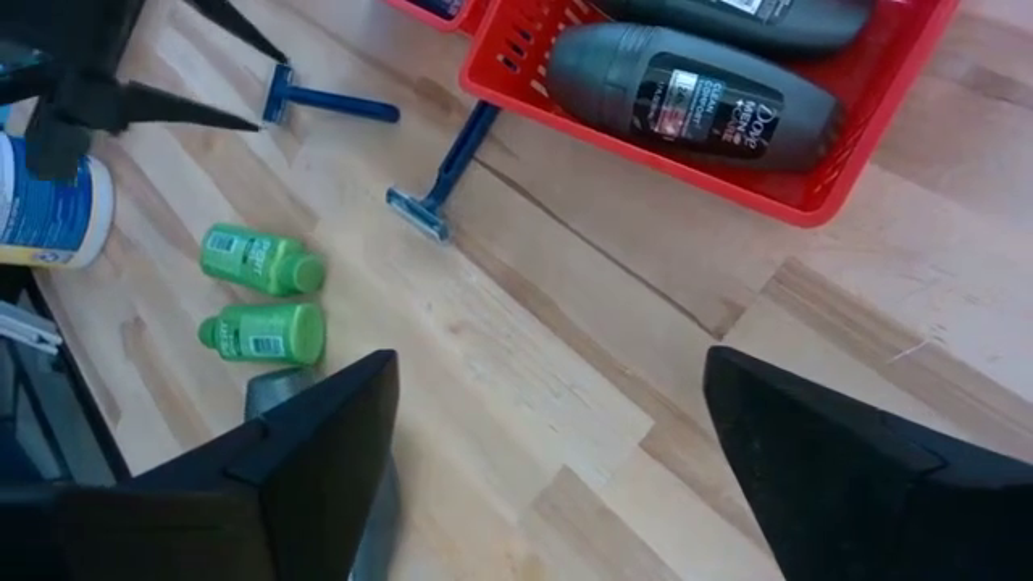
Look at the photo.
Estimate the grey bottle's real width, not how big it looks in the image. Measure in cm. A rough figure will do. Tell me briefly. Somewhere near 4 cm.
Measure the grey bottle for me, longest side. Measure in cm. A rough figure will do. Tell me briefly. It comes to about 11 cm.
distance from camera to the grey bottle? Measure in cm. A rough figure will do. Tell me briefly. Approximately 19 cm.
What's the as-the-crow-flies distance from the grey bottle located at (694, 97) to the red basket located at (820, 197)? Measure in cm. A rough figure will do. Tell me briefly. Looks like 6 cm.
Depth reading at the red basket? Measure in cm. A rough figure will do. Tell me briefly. Estimated at 16 cm.
